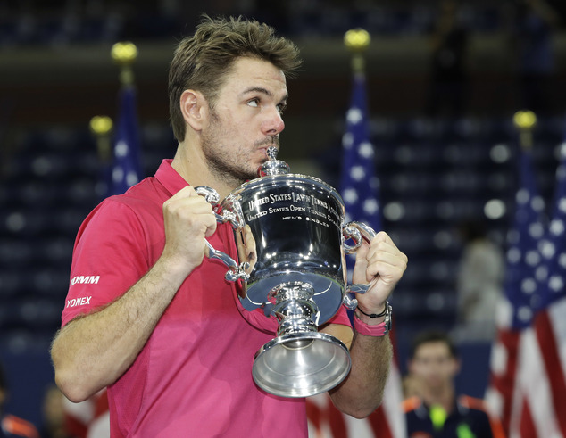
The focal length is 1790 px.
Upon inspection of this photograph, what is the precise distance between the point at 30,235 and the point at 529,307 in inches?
340

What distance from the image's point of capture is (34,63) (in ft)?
80.3

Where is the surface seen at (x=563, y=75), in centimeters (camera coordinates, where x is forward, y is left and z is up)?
(2430, -381, 195)

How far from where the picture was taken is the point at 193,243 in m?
3.96

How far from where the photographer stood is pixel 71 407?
12.0m

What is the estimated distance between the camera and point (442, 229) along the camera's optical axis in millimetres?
19359

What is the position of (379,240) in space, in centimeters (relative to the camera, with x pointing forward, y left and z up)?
(446, -24, -5)

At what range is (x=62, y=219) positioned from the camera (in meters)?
20.0

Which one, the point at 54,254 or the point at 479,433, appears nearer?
the point at 479,433

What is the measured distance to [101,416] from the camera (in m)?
11.0

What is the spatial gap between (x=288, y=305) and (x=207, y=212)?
277 millimetres

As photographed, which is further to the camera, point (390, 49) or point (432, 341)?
point (390, 49)

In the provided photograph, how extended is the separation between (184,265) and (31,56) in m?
20.8

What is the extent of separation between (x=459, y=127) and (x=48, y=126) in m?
6.64

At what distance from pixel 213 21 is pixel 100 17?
20242mm

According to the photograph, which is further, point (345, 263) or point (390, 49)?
point (390, 49)

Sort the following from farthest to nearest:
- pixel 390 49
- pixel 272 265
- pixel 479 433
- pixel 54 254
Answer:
pixel 390 49 > pixel 54 254 > pixel 479 433 > pixel 272 265

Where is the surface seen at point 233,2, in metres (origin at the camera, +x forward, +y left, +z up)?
(25.42, 0.70, 3.08)

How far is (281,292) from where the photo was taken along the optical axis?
404 cm

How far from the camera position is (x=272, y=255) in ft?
13.0

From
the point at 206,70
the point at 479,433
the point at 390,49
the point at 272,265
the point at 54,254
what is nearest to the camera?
the point at 272,265

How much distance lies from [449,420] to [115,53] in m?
3.13

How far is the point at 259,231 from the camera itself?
4.02 meters
